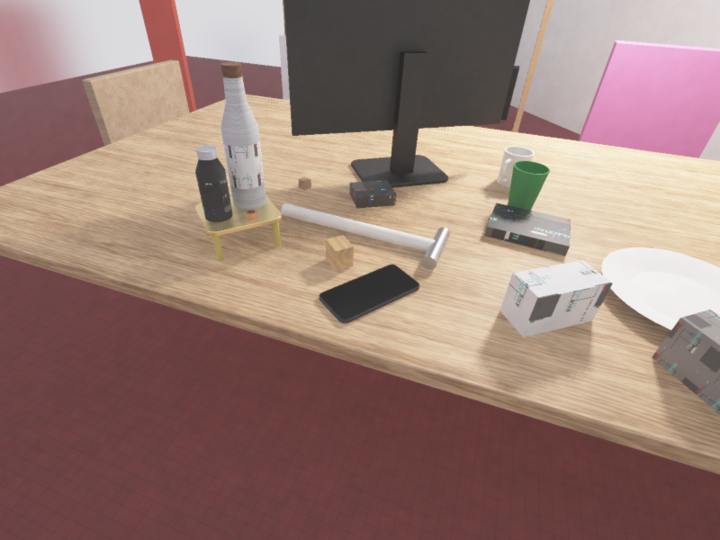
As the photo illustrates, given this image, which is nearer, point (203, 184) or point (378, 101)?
point (203, 184)

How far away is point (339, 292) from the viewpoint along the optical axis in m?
0.628

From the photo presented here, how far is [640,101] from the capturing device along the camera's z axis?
1749mm

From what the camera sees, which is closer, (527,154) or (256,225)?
(256,225)

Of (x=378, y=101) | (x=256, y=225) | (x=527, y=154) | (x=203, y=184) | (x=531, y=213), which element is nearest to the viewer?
(x=203, y=184)

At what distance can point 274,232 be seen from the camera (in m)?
0.717

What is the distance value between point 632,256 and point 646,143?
1477mm

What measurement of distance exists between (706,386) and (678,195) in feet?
2.285

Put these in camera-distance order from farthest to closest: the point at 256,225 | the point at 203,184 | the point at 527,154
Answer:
the point at 527,154 → the point at 256,225 → the point at 203,184

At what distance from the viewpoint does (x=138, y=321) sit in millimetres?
1463

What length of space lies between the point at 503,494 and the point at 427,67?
1.064 m

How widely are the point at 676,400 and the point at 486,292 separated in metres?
0.276

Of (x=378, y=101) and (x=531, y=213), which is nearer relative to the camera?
(x=531, y=213)

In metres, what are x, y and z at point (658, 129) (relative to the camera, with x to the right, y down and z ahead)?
(1.337, -0.631, 1.784)

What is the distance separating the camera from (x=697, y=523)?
0.991 metres

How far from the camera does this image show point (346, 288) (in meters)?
0.636

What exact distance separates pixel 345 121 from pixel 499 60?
39.2cm

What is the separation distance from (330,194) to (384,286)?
0.354m

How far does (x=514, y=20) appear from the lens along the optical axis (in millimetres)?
887

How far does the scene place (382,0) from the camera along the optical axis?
0.789m

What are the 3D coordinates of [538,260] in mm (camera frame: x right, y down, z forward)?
(330, -17, 736)

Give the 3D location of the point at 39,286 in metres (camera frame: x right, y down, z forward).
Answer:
(-1.286, 0.067, 1.595)

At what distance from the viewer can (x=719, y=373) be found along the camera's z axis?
478 mm
